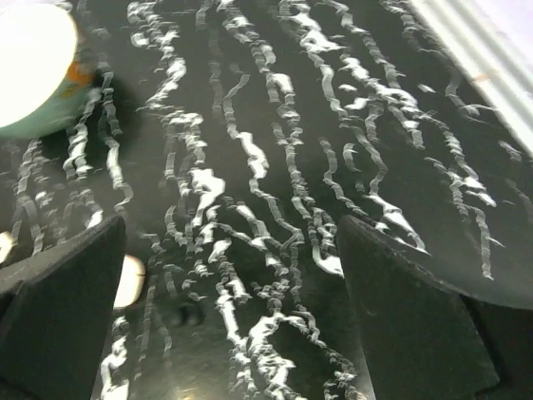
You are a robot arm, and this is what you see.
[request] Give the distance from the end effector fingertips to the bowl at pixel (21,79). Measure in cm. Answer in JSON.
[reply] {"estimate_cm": 34.4}
